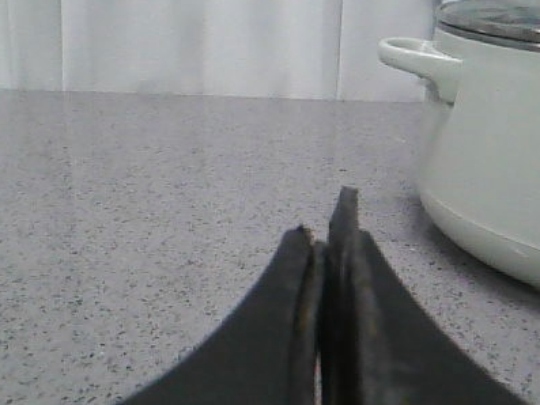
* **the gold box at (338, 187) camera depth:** not in view
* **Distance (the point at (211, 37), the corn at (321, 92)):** not found
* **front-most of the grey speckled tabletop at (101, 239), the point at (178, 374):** the point at (178, 374)
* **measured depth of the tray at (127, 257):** tray not found
